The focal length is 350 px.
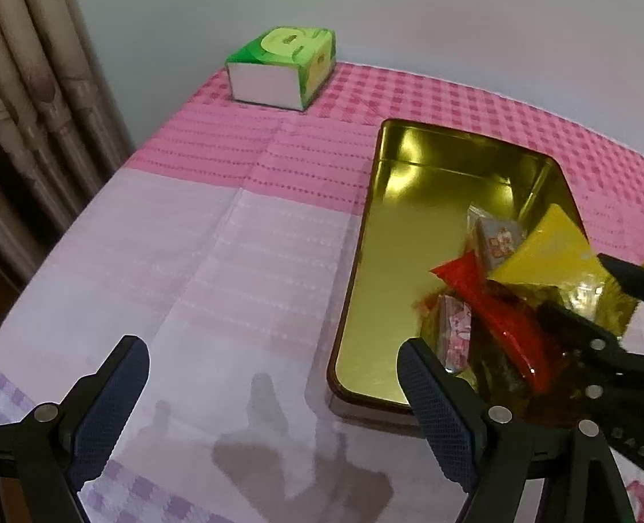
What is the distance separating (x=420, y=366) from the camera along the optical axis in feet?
0.314

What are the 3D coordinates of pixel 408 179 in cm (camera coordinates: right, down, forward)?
(8.0, -7.3, 30.8)

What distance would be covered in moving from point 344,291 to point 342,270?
17 mm

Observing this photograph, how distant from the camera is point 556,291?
16.0cm

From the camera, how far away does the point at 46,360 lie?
198 mm

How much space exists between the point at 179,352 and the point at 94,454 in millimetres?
160

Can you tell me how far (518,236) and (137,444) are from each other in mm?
274

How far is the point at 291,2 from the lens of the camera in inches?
16.02

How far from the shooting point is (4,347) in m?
0.197

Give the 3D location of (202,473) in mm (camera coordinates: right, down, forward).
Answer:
(-64, 126, 170)

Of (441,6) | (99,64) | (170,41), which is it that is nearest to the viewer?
(441,6)

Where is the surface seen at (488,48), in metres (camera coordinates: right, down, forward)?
(0.244, -0.285, 0.383)

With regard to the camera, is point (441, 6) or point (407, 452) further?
point (441, 6)

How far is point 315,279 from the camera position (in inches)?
9.90

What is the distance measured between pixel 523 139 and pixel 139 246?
17.16 inches

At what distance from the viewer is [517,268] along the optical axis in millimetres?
176

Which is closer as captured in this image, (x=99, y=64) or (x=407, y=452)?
(x=407, y=452)

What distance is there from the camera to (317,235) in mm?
274

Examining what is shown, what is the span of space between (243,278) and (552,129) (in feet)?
1.475

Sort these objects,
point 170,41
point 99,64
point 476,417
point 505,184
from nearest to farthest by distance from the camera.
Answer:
point 476,417 < point 505,184 < point 170,41 < point 99,64

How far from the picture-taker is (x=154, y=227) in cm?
27.6

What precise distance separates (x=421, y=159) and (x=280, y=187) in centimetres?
13.6

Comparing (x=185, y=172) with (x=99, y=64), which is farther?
(x=99, y=64)
